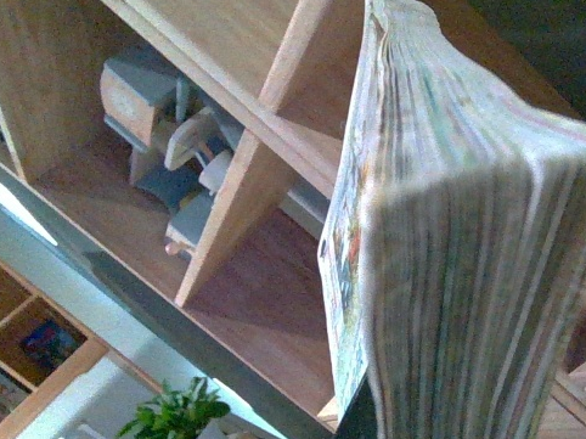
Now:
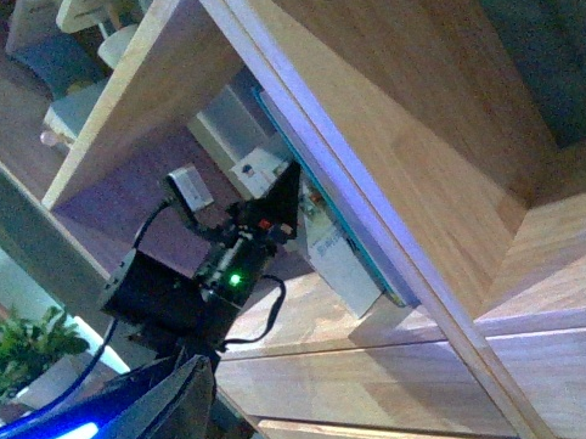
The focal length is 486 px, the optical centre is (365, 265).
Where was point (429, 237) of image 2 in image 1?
hidden
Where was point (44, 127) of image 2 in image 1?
[167, 239]
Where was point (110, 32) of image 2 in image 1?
[206, 161]
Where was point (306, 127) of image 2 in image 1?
hidden
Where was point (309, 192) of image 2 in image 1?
hidden
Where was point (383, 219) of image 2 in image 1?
hidden
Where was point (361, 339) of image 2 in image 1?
hidden
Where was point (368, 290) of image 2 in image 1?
hidden
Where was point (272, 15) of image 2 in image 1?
[331, 148]
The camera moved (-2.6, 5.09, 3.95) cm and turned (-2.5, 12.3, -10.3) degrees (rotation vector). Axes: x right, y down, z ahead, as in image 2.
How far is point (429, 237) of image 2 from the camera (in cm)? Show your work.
Same point in image 1: hidden, so can't triangulate
Estimated depth ≈ 39.3 cm
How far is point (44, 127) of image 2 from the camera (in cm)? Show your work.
Same point in image 1: (167, 239)
Lens distortion: small
Without the rotation = (167, 239) rotated by (2.5, -12.3, 10.3) degrees = (42, 164)
Parallax in y = 164 − 127 = 37 px
Pixels from centre = 164 − 265 = -101 px
Depth = (focal length × move down − pixels from centre × move ahead) / parallax = (486 × 5.09 − (-101) × 3.95) / 37 = (2473.74 − (-398.95)) / 37 = 2872.69 / 37 = 77.6 cm
